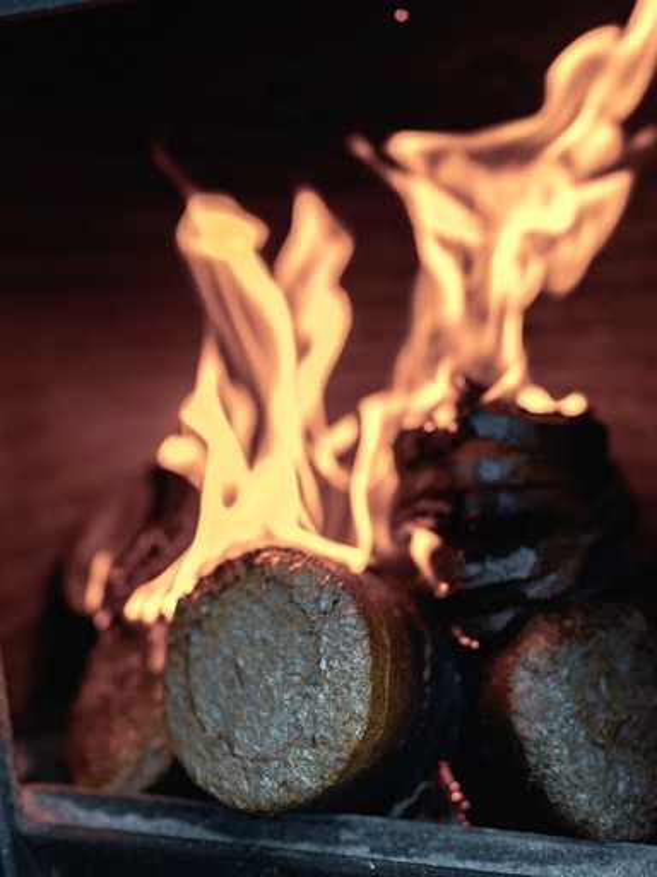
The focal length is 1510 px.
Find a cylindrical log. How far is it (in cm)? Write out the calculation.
Position in the image: (307, 686)
Opposite edges: (170, 655), (454, 716)
Size in pixels = √((454 - 170)² + (716 - 655)²) = 290 px
Physical size ≈ 11.5 cm
Distance = focal length · physical size / size in pixels = 1510 · 11.5 / 290 = 59.9 cm
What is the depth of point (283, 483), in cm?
65.8
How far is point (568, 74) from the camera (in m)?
0.69
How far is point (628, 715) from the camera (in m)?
0.60
